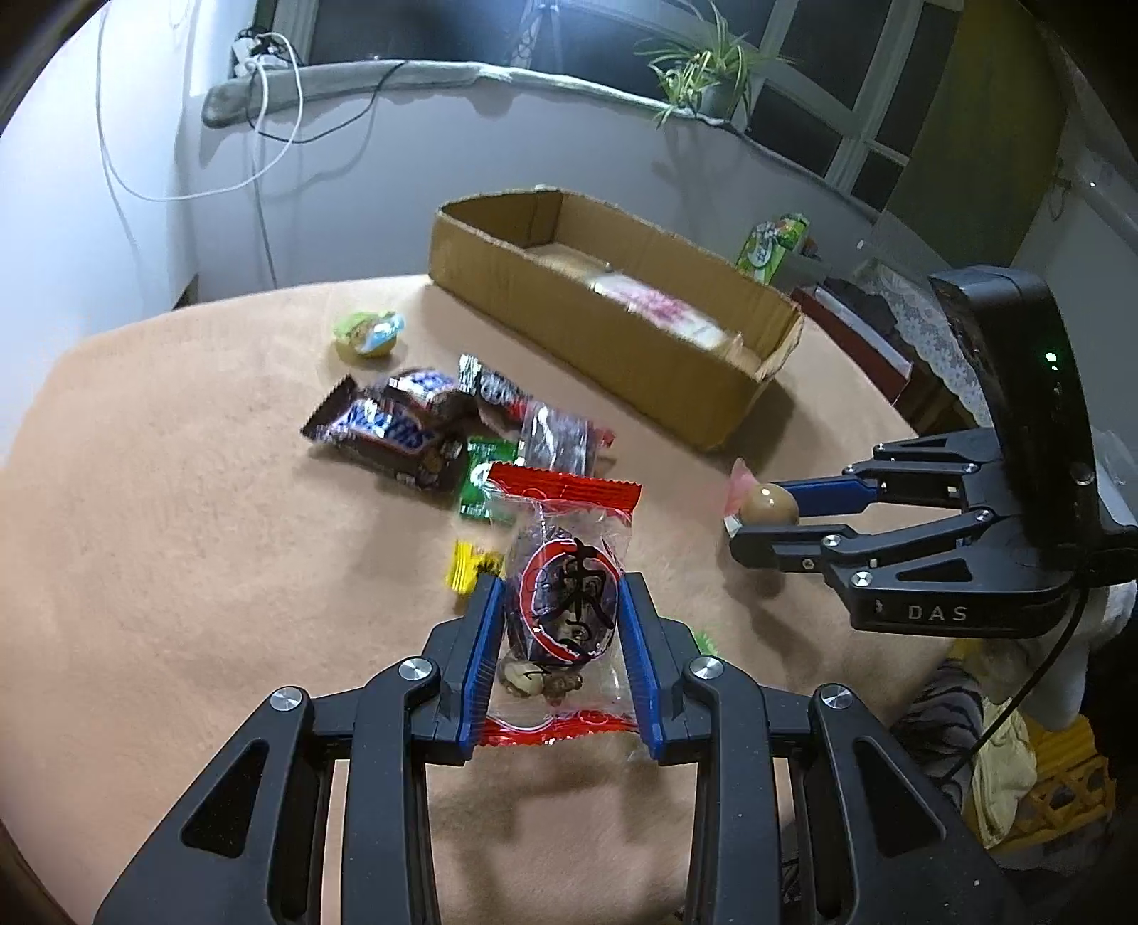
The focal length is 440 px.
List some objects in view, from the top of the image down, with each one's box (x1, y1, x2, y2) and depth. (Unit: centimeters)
1. cardboard box: [429, 189, 803, 450]; 23.5 cm
2. green snack bag: [736, 213, 809, 285]; 79.5 cm
3. yellow blue wrapped candy: [333, 312, 405, 359]; 22.7 cm
4. brown candy wrapper: [376, 367, 477, 423]; 17.6 cm
5. brown candy wrapper: [301, 376, 467, 492]; 18.6 cm
6. clear plastic snack packet: [517, 399, 615, 476]; 18.4 cm
7. green snack bag: [459, 438, 517, 519]; 20.8 cm
8. clear plastic snack packet: [484, 462, 641, 744]; 10.6 cm
9. yellow candy packet: [447, 540, 504, 596]; 16.1 cm

